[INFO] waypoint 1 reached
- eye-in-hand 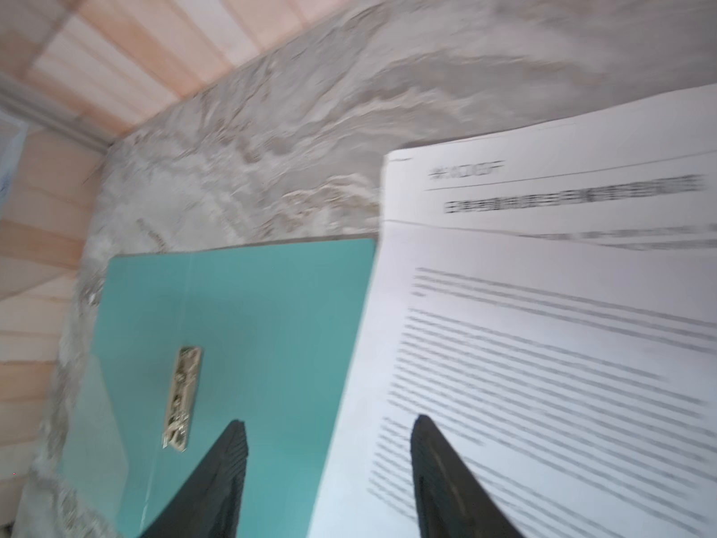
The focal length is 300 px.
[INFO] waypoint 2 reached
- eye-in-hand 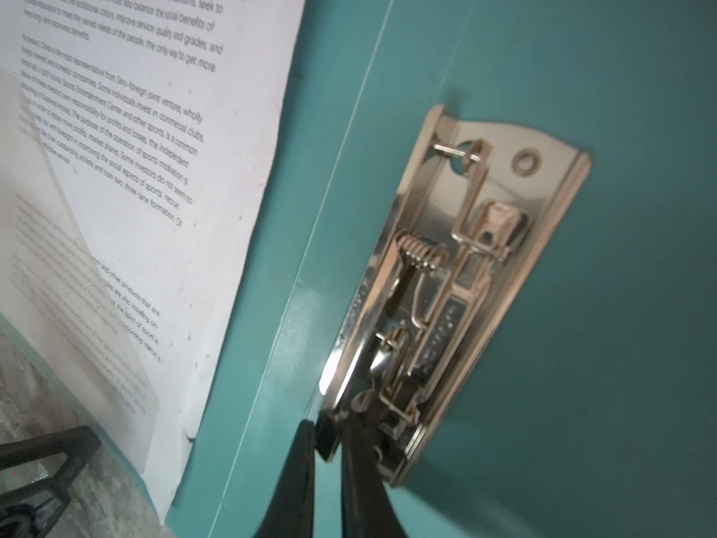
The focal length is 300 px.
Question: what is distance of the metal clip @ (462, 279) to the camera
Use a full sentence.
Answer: The metal clip @ (462, 279) appears at a camera distance of 8.1 cm.

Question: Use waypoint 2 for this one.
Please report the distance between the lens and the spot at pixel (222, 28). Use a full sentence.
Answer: The range from the camera to the spot at pixel (222, 28) is 9.5 cm.

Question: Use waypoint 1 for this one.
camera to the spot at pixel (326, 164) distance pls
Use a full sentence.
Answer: The spot at pixel (326, 164) lies at roughly 28.9 cm from the camera.

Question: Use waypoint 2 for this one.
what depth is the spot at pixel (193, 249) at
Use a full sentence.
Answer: Seen from the camera, the spot at pixel (193, 249) lies at a depth of 11.3 cm.

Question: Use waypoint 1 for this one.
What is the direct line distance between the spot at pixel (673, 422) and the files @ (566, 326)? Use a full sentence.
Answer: Measured point to point, the spot at pixel (673, 422) and the files @ (566, 326) are 5.3 cm apart.

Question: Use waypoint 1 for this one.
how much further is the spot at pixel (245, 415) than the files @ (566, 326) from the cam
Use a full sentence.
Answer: With the files @ (566, 326) set to zero depth, the spot at pixel (245, 415) sits at 8.6 cm.

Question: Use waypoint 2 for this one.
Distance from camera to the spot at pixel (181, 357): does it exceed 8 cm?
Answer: Yes.

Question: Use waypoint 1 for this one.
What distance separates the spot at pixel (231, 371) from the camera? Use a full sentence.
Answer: From the lens, the spot at pixel (231, 371) is about 28.9 cm away.

